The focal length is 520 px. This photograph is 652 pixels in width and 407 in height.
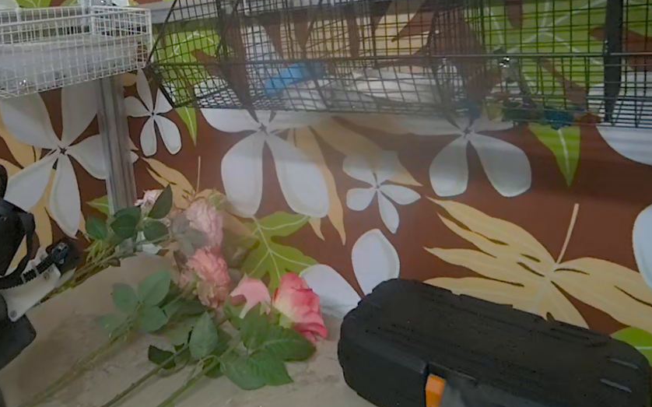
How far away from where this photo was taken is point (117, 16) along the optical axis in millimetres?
768

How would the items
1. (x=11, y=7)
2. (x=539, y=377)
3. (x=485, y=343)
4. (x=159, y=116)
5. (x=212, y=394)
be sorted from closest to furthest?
1. (x=539, y=377)
2. (x=485, y=343)
3. (x=212, y=394)
4. (x=11, y=7)
5. (x=159, y=116)

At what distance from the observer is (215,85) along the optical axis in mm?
739

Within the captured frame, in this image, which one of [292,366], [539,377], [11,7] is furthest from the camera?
[11,7]

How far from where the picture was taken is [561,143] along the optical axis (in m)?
0.568

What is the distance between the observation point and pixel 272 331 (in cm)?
64.5

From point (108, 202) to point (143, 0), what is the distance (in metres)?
0.352

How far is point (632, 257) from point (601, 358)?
0.102 meters

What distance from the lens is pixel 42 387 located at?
0.587 meters

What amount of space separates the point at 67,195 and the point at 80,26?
0.269 metres

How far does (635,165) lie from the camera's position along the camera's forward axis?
0.547 m

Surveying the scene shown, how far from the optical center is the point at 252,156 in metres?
0.764

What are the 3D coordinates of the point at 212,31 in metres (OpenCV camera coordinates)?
(-0.161, -0.228, 0.707)

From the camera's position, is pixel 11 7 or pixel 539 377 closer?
pixel 539 377

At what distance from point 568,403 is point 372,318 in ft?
0.580

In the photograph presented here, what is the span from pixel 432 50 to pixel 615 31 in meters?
0.190

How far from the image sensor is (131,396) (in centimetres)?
57.8

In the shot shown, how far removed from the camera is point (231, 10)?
2.209ft

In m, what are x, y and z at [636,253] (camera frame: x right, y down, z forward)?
(0.277, 0.035, 0.572)

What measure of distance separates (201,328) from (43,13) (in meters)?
0.503

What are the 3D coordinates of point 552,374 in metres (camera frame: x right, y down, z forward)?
(0.177, 0.125, 0.509)

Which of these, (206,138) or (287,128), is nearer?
(287,128)

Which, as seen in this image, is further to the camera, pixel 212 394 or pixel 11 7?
pixel 11 7
